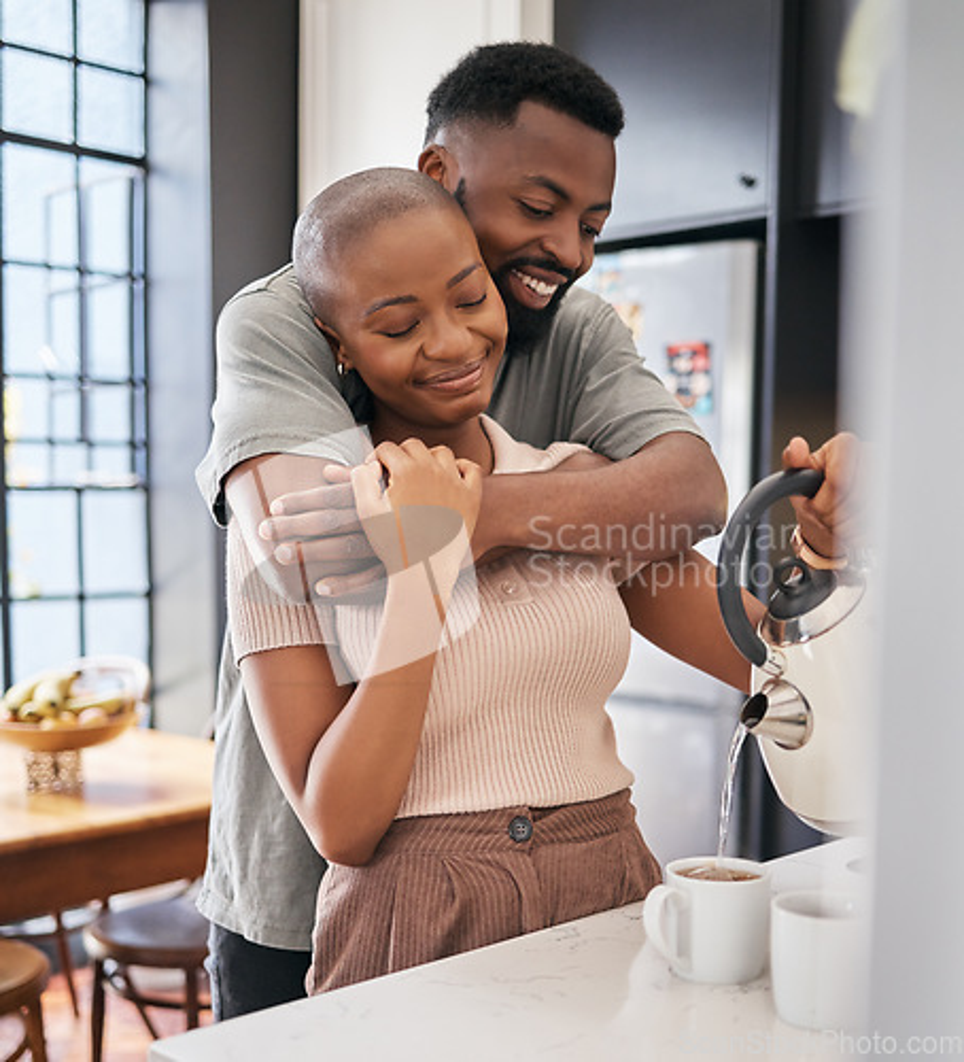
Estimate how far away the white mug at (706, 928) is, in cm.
62.7
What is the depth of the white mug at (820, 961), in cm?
55.2
